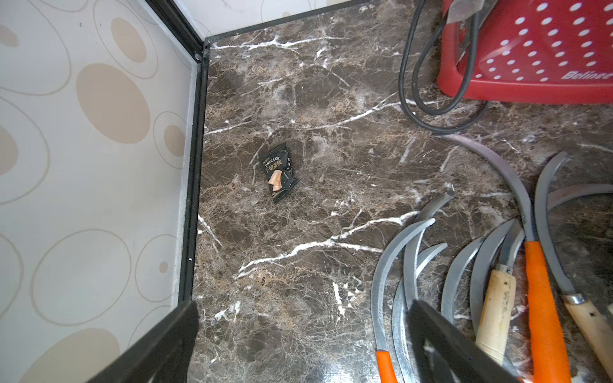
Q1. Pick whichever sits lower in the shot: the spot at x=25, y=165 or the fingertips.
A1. The fingertips

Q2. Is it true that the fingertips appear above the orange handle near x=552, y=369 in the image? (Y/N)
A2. Y

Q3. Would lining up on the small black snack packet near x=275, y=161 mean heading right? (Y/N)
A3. N

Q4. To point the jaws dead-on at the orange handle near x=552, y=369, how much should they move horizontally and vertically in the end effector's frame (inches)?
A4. Right: 10.1in, down: 6.6in

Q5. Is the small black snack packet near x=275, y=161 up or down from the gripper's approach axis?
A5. Down

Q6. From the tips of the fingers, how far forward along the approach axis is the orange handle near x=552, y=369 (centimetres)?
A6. 5.8cm

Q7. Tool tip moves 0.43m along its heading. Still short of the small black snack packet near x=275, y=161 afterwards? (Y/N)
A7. N

